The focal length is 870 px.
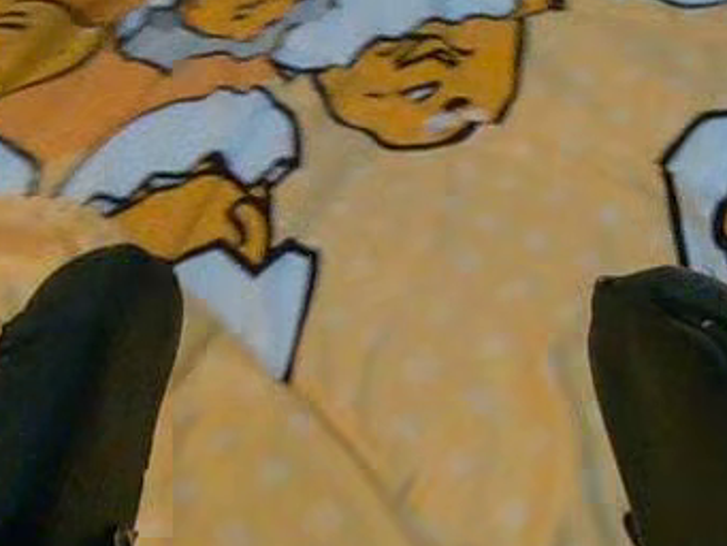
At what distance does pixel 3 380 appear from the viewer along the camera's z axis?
0.238 ft

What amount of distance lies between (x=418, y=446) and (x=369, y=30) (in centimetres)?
30.1

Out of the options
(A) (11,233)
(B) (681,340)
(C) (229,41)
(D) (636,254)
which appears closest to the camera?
(B) (681,340)

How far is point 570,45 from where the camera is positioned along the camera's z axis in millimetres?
468

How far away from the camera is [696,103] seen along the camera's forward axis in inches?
16.14

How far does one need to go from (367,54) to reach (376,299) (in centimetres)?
19.8

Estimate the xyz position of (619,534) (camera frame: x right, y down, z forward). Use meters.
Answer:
(0.080, 0.082, 0.284)

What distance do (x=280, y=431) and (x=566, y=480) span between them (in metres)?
0.101

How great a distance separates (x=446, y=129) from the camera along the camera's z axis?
0.437 meters

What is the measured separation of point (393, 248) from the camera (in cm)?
38.2

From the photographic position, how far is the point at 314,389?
0.337m

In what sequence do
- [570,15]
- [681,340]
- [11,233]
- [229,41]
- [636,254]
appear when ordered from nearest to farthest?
[681,340]
[636,254]
[11,233]
[570,15]
[229,41]

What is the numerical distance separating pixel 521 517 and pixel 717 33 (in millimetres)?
287

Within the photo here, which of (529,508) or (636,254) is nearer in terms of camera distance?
(529,508)

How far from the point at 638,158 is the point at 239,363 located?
7.69 inches

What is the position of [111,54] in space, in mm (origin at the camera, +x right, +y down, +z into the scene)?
(-171, -148, 582)

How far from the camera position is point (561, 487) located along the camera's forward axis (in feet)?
0.966

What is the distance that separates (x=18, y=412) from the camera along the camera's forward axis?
0.223ft

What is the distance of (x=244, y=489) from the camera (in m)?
0.302

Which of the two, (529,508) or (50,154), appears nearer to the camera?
(529,508)

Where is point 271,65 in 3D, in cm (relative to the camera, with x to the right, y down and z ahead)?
(-5.5, -12.5, 52.0)

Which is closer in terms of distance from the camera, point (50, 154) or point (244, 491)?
point (244, 491)

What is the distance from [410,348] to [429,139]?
13.3cm
